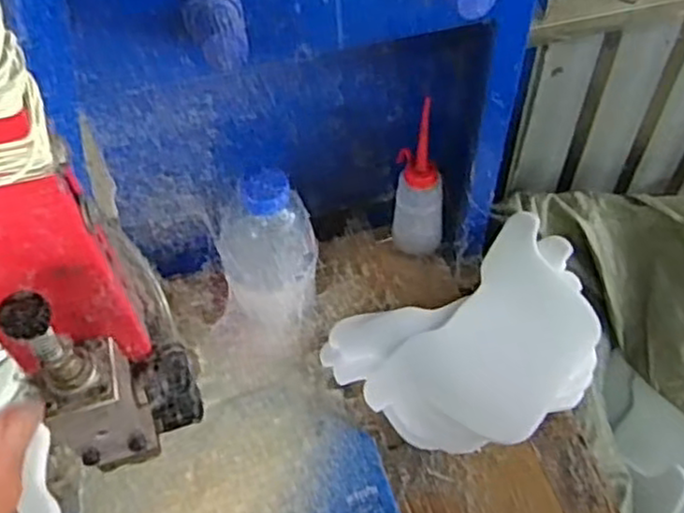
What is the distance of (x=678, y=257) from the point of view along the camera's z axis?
0.853m

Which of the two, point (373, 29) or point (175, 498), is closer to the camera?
point (373, 29)

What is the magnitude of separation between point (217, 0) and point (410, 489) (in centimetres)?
41.5

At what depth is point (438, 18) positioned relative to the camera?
0.481 m

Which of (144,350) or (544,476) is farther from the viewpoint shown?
(544,476)

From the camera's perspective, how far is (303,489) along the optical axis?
0.600 meters

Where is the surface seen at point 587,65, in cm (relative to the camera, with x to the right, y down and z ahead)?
(27.5, -21.5, 77.4)

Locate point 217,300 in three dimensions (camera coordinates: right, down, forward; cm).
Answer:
(-12.5, 4.4, 72.1)

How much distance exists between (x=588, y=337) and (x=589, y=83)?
1.017 ft

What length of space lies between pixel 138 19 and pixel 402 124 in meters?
0.336

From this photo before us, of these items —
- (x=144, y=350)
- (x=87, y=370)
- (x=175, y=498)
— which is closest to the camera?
(x=87, y=370)

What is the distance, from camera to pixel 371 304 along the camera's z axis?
71.5 centimetres

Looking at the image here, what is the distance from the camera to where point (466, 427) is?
61.0 cm

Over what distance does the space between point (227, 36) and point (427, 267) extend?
381mm

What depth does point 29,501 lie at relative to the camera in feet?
1.907

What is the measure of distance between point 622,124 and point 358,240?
0.408 m

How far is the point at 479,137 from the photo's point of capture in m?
0.614

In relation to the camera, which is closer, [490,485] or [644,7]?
[490,485]

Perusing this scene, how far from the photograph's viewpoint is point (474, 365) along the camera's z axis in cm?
62.7

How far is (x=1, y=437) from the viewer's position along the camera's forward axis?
0.799ft

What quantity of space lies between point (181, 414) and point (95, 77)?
0.218 metres

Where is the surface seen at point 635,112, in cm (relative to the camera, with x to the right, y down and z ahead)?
(37.7, -18.4, 88.1)

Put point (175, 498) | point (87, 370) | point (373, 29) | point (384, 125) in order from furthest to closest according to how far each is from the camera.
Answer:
point (384, 125)
point (175, 498)
point (373, 29)
point (87, 370)
